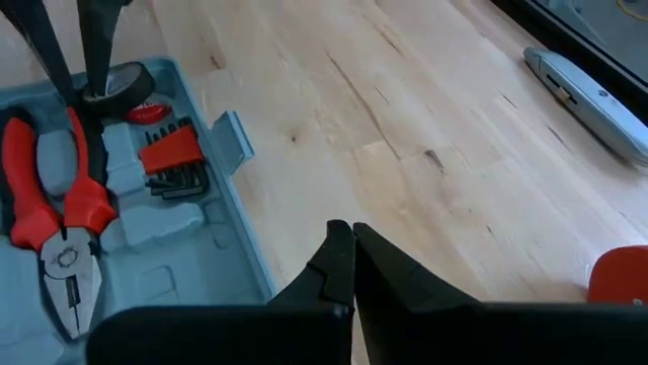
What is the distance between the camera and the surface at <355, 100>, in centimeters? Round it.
27
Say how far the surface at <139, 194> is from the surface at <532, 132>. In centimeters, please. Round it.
29
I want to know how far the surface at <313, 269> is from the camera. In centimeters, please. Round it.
7
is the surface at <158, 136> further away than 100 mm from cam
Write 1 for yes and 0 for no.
1
